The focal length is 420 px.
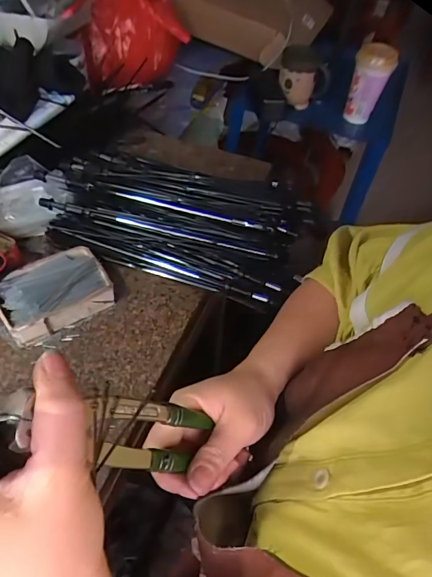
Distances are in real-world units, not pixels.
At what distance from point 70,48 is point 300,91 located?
49.2 cm

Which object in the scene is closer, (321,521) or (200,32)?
(321,521)

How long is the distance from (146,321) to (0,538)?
14.65 inches

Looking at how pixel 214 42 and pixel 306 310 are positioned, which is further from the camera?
pixel 214 42

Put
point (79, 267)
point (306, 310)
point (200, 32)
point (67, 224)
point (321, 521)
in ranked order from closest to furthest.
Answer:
1. point (321, 521)
2. point (306, 310)
3. point (79, 267)
4. point (67, 224)
5. point (200, 32)

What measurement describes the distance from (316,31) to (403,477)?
1.269 meters

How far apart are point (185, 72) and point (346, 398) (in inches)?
39.99

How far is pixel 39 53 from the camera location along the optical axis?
705 mm

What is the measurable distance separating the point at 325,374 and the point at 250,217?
315 millimetres

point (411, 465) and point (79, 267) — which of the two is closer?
point (411, 465)

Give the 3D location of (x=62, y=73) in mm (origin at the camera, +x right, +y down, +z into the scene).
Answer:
(-254, -352, 706)

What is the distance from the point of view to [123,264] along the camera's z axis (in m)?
0.564

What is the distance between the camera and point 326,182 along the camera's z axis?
1627mm

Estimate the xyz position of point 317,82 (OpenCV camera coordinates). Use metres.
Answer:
(0.225, -0.456, 0.975)

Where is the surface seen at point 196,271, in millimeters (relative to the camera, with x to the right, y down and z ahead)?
(-26, -21, 552)

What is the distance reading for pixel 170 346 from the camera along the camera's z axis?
0.494m

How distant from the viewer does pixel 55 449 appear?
0.158 metres

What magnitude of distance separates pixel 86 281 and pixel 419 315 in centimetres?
37.9

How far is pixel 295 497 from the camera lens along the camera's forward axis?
25.2 cm

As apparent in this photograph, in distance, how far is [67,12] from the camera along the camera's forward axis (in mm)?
741

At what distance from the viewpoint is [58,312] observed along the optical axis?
47.7 centimetres

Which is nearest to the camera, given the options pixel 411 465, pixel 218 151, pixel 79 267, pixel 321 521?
pixel 411 465

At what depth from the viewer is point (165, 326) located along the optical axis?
1.687 feet
